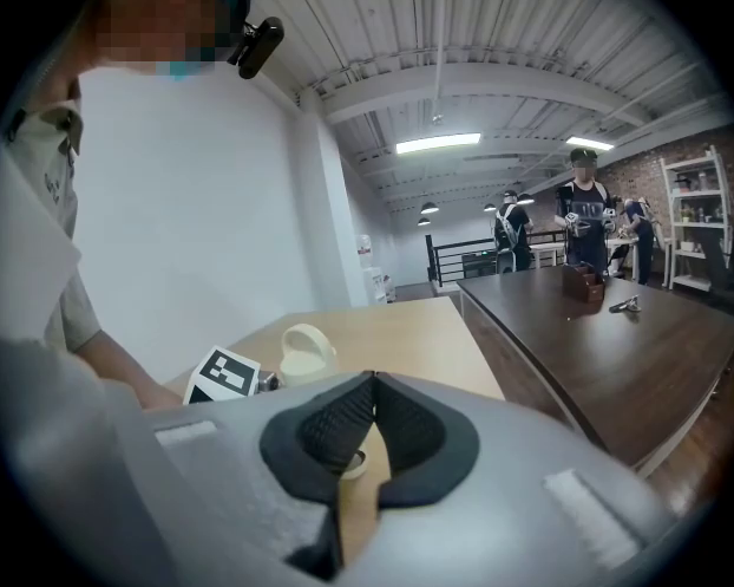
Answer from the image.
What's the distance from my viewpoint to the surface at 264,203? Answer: It's roughly 0.954 m from the lens.
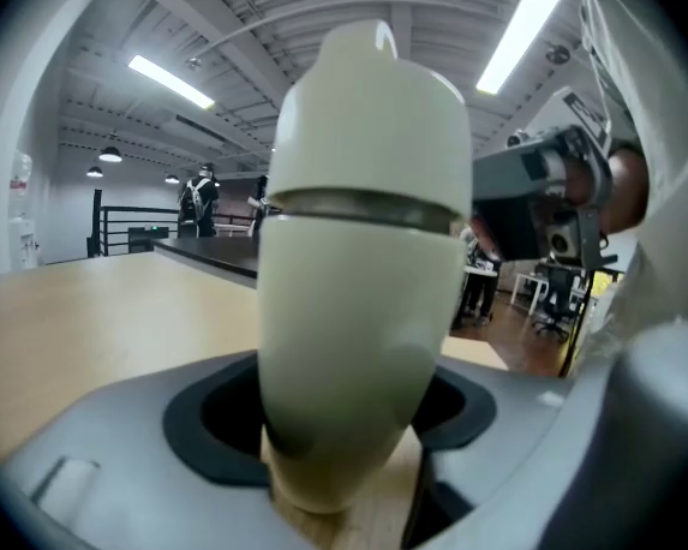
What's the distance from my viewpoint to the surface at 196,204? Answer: It's roughly 1.613 m from the lens.
